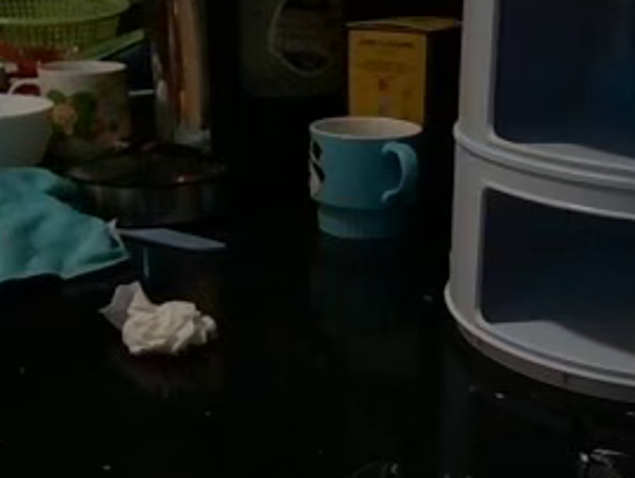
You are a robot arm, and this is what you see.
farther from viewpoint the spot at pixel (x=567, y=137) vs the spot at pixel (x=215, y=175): The spot at pixel (x=215, y=175).
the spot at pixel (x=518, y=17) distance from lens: 47 centimetres.
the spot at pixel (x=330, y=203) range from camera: 70 centimetres.
